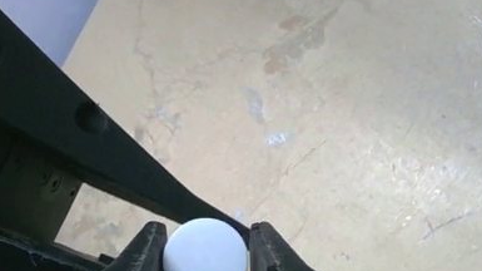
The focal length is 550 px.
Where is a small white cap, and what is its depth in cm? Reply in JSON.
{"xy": [203, 257], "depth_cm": 12.6}
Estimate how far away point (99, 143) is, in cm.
14.4
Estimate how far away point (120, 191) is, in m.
0.154
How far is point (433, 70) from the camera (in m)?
0.360
